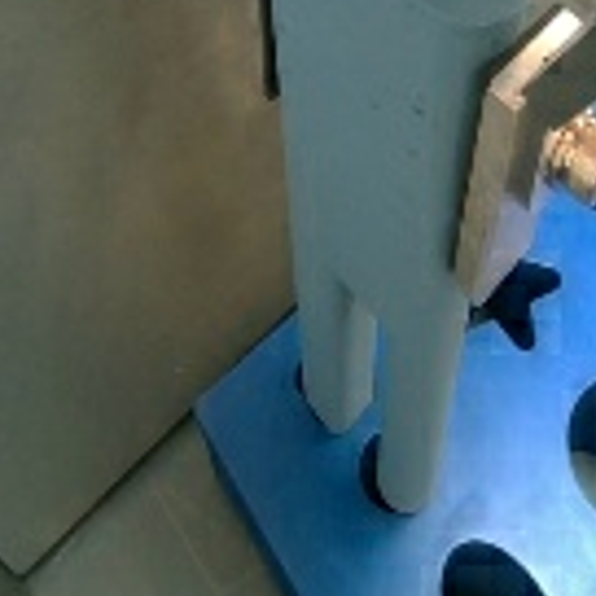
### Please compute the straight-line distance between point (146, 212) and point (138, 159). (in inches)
0.6 inches

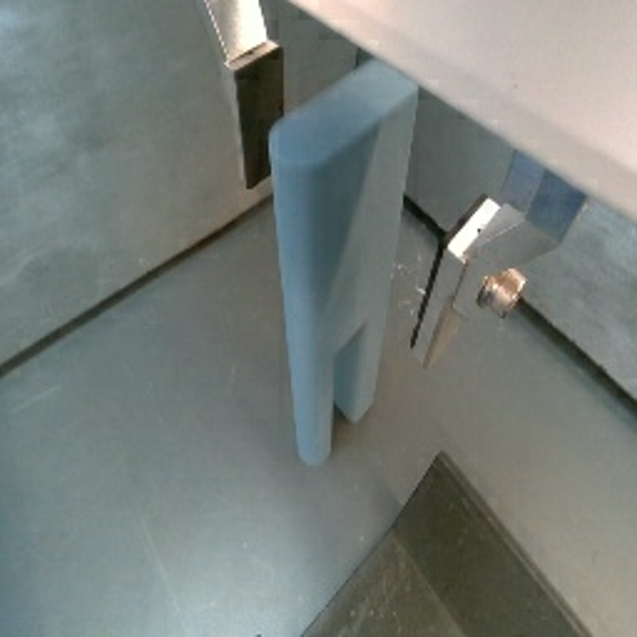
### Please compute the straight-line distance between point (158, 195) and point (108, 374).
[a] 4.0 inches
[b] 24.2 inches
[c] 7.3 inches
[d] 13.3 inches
a

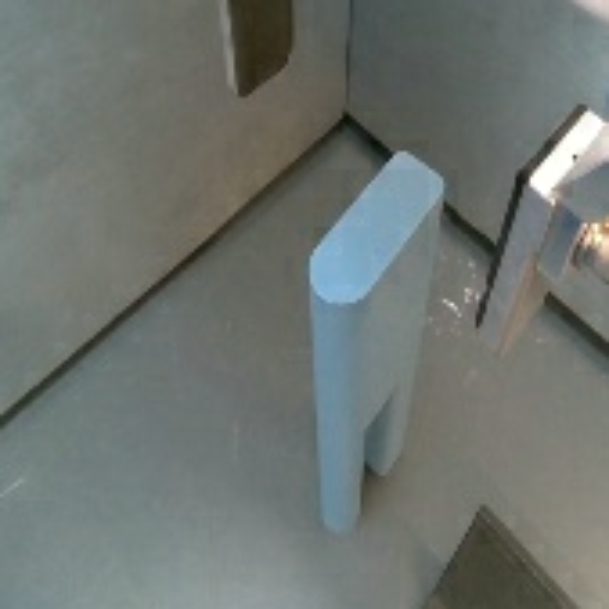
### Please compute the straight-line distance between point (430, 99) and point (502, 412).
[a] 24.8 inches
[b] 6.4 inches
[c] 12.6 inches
b

